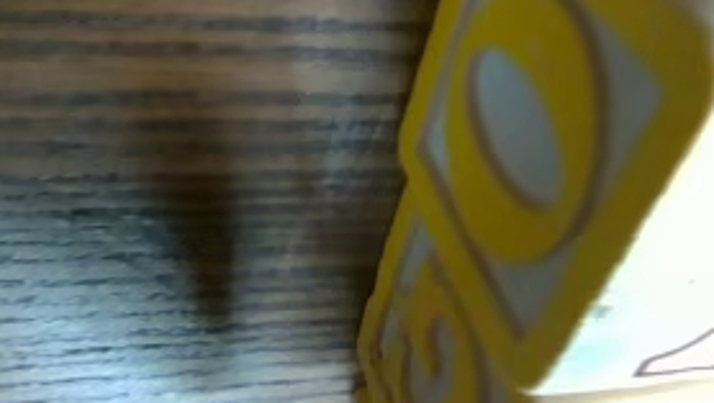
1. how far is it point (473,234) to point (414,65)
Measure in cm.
1.7 centimeters.
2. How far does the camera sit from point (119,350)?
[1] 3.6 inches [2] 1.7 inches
[1]
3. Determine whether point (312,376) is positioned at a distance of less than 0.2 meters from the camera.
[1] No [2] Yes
[2]
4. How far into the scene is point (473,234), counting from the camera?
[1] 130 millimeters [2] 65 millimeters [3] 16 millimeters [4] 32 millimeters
[2]
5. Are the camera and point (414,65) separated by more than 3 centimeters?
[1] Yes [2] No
[1]
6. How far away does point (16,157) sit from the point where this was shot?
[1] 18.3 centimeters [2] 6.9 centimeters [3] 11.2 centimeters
[2]
